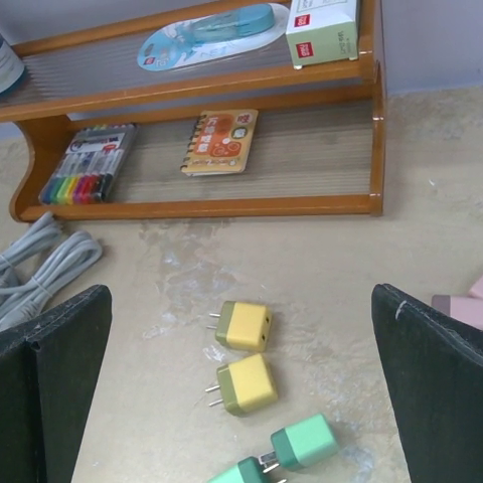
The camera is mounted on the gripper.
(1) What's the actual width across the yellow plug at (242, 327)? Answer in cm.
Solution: About 4.9cm
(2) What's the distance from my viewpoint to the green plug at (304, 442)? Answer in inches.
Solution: About 12.8in
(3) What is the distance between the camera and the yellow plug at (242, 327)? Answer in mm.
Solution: About 406mm
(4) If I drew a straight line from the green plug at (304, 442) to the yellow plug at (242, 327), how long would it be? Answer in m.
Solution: About 0.118m
